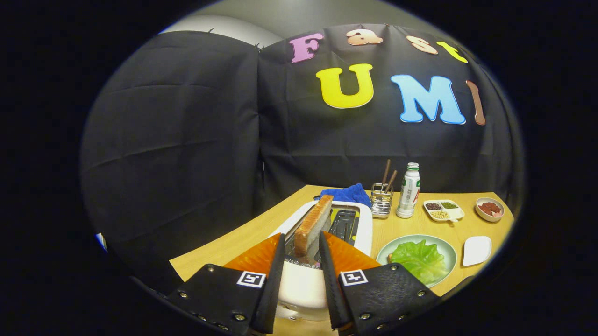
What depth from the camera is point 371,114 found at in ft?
2.054

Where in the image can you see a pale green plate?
(448, 252)

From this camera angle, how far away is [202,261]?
26.8 cm

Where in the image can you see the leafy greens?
(419, 259)

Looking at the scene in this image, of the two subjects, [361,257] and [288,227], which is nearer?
[361,257]

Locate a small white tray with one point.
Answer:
[476, 250]

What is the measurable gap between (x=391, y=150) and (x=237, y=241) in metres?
0.735

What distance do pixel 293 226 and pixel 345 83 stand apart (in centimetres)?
79.8

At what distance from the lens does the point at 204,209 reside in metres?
0.659

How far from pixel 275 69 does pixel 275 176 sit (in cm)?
86.5

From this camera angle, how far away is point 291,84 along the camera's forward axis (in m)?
0.780

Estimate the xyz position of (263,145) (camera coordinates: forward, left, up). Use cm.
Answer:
(97.2, 26.1, 21.4)

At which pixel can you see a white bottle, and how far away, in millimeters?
(409, 196), 394 millimeters

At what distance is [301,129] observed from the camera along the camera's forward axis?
0.821 metres

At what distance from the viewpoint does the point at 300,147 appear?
84.8cm

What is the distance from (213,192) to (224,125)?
0.424 meters

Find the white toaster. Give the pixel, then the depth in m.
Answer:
[364,228], 0.173 m

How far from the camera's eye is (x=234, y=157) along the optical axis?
32.14 inches

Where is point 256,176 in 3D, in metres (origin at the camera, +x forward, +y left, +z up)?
(0.976, 0.309, -0.016)

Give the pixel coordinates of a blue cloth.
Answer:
[346,192]

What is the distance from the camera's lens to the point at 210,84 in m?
0.581

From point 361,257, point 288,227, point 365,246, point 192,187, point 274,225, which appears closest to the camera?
point 361,257

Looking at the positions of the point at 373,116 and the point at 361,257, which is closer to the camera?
the point at 361,257
